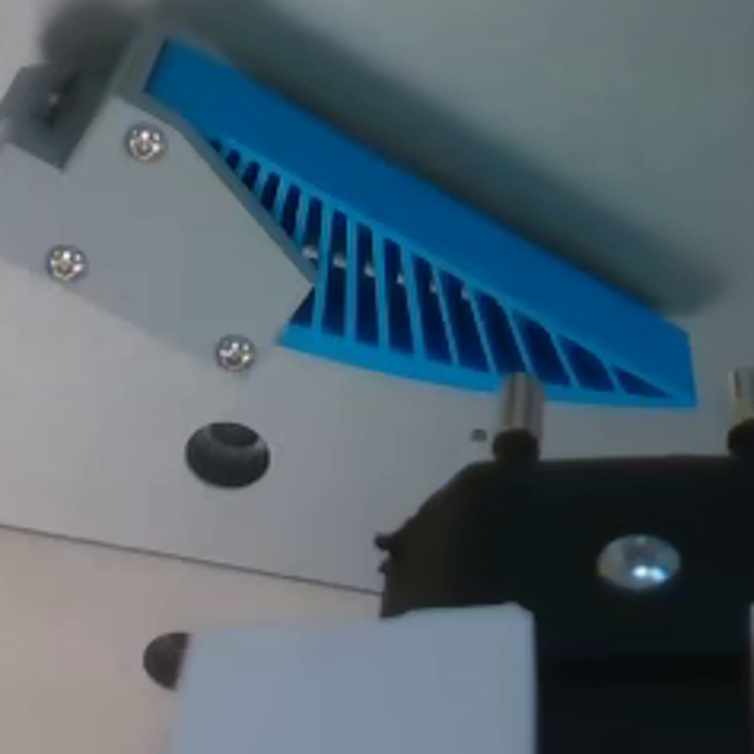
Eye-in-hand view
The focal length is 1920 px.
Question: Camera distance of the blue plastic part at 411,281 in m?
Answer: Approximately 0.374 m

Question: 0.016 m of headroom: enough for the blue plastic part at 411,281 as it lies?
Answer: No

